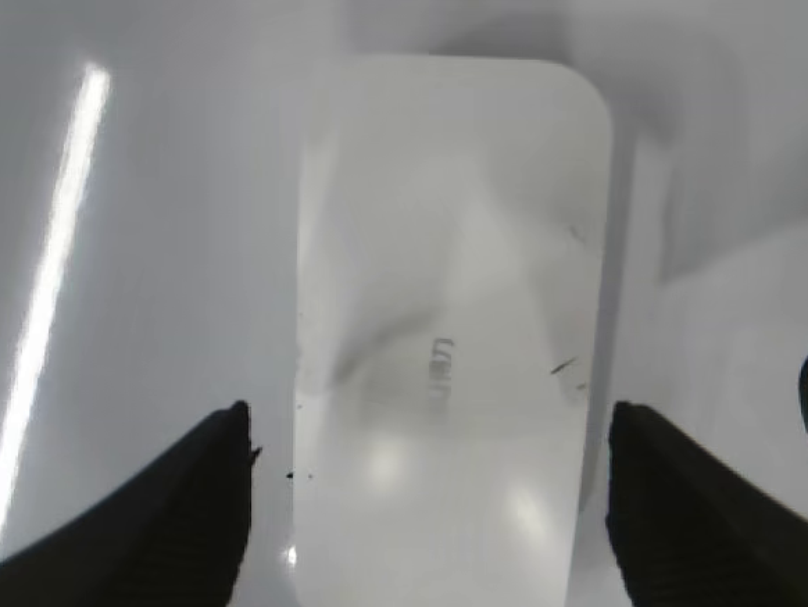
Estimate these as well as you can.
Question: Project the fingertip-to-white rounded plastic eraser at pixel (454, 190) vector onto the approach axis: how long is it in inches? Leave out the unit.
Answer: 1.2

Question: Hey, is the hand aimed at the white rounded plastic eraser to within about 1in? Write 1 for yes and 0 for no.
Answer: 0

